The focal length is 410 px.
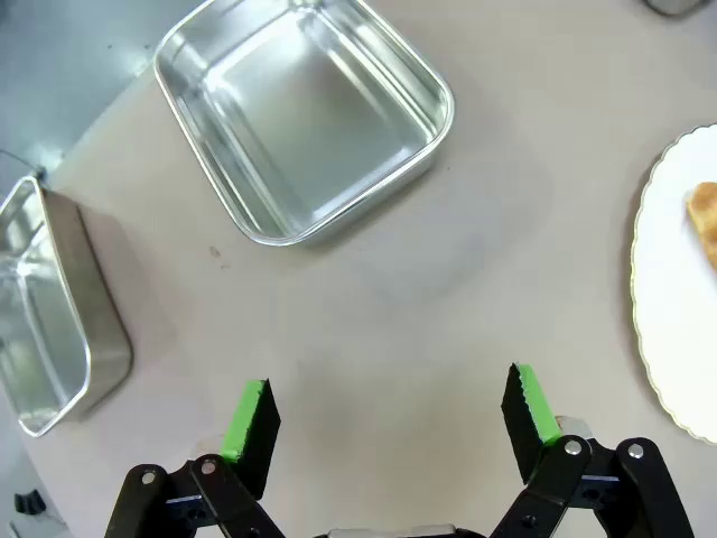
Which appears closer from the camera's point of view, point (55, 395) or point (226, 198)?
point (226, 198)

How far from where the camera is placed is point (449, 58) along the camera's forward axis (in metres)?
0.242

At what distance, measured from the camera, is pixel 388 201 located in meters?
0.242

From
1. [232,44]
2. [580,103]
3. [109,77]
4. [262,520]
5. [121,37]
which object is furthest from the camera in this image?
[109,77]

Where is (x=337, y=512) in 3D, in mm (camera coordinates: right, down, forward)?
(-13, 153, 231)

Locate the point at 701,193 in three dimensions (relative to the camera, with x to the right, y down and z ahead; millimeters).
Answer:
(212, -50, 182)

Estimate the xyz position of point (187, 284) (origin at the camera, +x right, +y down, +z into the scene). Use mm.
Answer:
(-117, 6, 262)

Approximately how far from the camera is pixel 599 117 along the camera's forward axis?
22.1 centimetres

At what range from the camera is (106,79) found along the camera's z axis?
1396mm

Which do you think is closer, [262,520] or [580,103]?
[262,520]

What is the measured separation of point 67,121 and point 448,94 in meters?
2.084

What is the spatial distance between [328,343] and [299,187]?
0.099 meters

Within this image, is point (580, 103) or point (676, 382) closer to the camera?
point (676, 382)

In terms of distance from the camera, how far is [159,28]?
4.113ft

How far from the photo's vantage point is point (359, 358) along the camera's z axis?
0.237 m

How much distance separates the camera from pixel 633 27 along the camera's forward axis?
0.717 feet

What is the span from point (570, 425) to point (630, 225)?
0.172 meters

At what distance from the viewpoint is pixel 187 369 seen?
10.12 inches

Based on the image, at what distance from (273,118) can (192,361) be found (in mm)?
174

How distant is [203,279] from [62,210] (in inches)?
5.50

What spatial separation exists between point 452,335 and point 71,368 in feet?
1.001

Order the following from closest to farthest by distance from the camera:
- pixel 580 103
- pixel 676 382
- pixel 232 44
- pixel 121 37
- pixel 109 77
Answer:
pixel 676 382 < pixel 580 103 < pixel 232 44 < pixel 121 37 < pixel 109 77

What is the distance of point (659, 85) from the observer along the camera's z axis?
213mm
